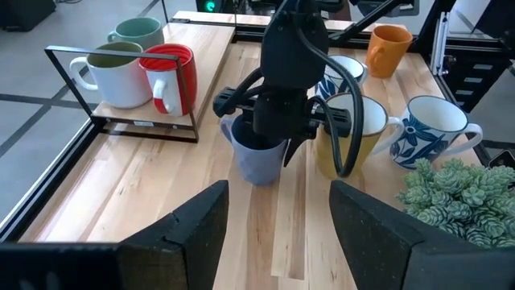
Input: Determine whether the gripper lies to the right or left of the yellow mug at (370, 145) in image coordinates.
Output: left
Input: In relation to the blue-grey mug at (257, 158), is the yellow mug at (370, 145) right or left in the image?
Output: right
